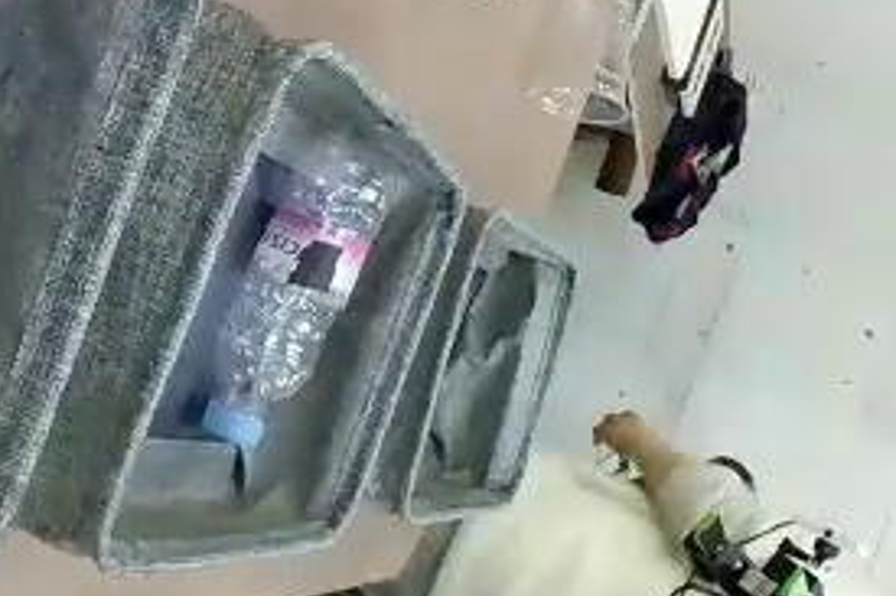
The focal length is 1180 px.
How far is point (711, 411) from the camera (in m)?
3.593
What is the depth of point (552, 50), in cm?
94.8
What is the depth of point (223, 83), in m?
0.408
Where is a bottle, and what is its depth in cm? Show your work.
Position in the image: (320, 226)
Endpoints: (242, 280), (339, 311)
Apparent size = √((339 − 242)² + (311 − 280)²) = 102 px
Actual size ≈ 5.2 cm
Depth = focal length × actual size / apparent size = 1180 × 5.2 / 102 = 60.2 cm
